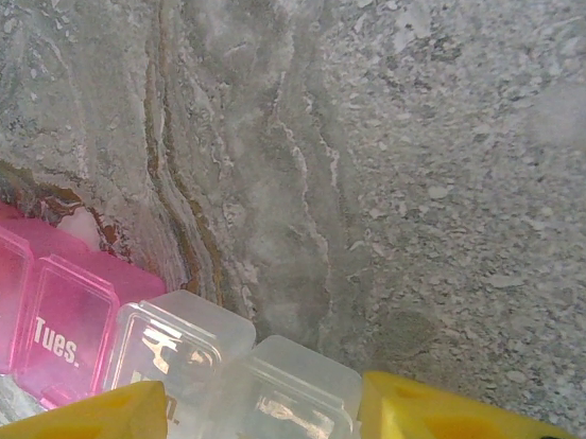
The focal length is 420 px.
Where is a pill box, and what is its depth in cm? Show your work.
Pixel: (66, 341)
Endpoints: (27, 391), (114, 257)
Size in the image = √((114 − 27)² + (391 − 257)²) = 160 px
Real size ≈ 4.2 cm
Depth = focal length × real size / size in the image = 420 × 4.2 / 160 = 11.0 cm
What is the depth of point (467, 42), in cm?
8.4
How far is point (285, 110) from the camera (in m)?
0.100
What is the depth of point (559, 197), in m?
0.081
